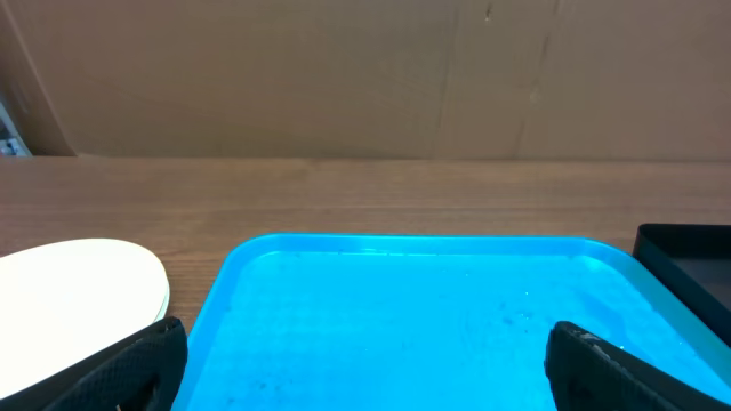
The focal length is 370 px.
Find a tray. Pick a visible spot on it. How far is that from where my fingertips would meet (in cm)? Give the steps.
Where the fingertips would meet: pixel (363, 337), depth: about 9.5 cm
Tray: pixel (399, 320), depth: about 31.2 cm
Forward = object depth - fingertip depth = 31.2 - 9.5 = 21.7 cm
Right of the fingertips: about 2.7 cm
Down from the fingertips: about 6.2 cm
Total distance = sqrt(forward^2 + right^2 + down^2) = sqrt(21.7^2 + 2.7^2 + 6.2^2) = 22.7 cm
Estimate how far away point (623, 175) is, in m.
0.593
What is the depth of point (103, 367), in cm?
6.7
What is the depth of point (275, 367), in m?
0.268
